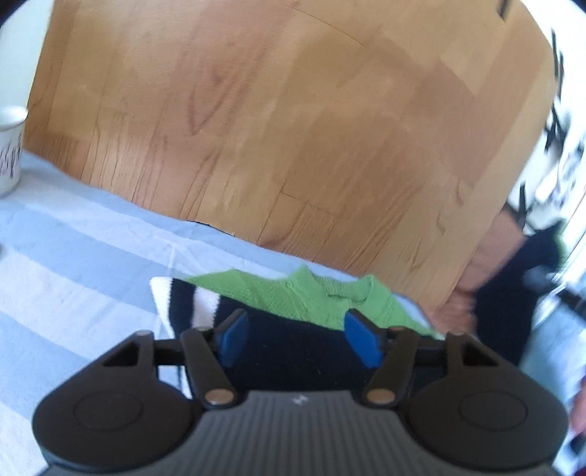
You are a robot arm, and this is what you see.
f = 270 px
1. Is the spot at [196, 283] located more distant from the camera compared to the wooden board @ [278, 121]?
No.
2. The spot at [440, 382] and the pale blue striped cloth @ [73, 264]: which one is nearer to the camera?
spot at [440, 382]
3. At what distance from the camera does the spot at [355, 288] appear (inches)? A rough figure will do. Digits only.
15
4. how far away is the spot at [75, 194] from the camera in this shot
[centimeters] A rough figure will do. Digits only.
25
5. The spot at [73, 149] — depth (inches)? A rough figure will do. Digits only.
10
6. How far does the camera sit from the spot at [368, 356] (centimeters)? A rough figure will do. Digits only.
11
